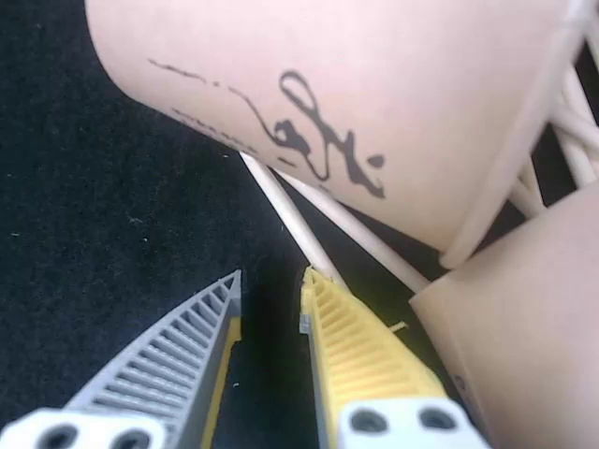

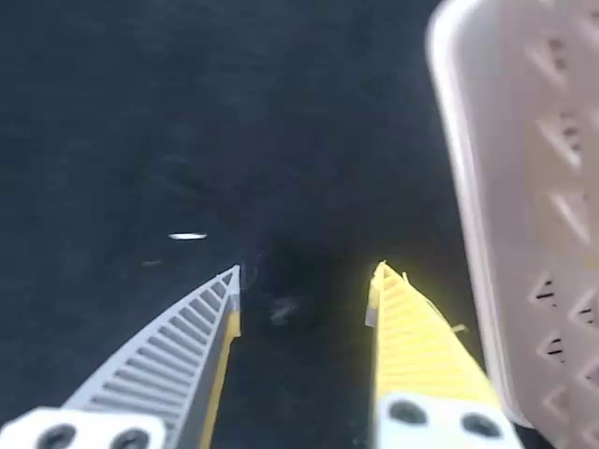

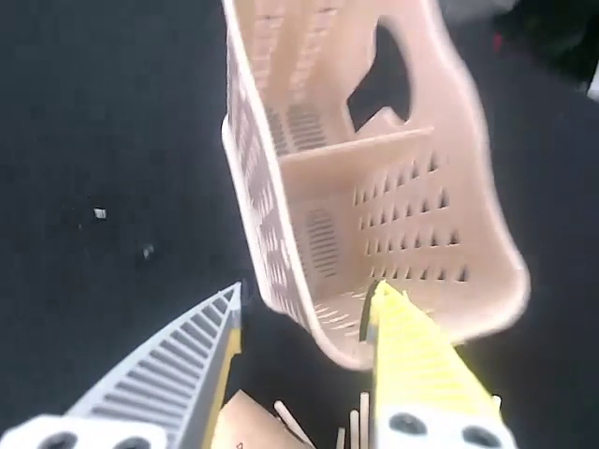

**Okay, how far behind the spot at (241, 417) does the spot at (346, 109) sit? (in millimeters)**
59 millimetres

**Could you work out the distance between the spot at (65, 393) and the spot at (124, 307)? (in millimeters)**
60 millimetres

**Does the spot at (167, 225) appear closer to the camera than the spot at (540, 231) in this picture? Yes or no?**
yes

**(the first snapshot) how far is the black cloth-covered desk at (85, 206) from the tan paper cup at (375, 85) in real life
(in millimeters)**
102 millimetres

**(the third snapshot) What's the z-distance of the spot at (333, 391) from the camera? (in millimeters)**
277 millimetres

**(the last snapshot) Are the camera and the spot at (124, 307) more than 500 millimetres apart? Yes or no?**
no

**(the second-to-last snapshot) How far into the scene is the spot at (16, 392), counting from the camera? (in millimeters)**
153 millimetres

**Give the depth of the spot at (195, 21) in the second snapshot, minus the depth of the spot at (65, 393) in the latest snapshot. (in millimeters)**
-113 millimetres

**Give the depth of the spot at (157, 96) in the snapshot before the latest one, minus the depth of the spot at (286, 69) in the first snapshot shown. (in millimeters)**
72 millimetres

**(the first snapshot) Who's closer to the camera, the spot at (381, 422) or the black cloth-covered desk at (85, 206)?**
the spot at (381, 422)

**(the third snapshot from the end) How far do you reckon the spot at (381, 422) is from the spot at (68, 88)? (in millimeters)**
127 millimetres

